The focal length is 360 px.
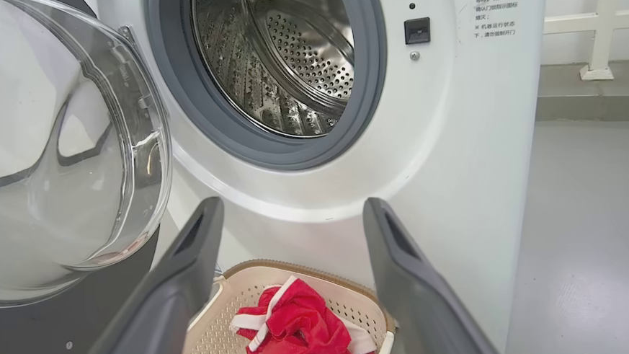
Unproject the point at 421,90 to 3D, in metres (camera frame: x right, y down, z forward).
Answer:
(0.100, -0.082, 0.342)

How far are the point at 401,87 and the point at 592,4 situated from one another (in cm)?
88.2

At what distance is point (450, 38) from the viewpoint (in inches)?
11.86

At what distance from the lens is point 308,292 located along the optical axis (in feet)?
1.519

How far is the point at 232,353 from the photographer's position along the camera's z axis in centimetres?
55.9

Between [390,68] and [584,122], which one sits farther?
[584,122]

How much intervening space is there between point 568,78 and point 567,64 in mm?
61

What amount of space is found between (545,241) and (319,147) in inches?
18.81

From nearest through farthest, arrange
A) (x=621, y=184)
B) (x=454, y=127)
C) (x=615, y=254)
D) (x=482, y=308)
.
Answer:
(x=454, y=127) < (x=482, y=308) < (x=615, y=254) < (x=621, y=184)

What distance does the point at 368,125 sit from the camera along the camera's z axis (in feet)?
1.299

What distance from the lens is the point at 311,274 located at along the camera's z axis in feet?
1.762

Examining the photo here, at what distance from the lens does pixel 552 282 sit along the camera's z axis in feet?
1.958

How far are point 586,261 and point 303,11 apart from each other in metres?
0.652

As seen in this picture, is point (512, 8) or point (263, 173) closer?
point (512, 8)

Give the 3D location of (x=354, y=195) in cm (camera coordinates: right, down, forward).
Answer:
(4.8, 2.2, 45.8)

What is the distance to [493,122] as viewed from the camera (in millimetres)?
316

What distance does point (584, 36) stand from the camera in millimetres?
919

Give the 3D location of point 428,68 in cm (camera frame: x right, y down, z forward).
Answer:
(10.2, -9.8, 32.7)

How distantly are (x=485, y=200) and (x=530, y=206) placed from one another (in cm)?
44.5

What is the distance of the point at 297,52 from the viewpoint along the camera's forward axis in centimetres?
71.3

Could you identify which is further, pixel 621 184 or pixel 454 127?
pixel 621 184

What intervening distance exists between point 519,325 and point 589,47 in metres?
0.773

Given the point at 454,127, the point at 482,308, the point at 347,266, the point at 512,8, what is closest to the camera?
the point at 512,8
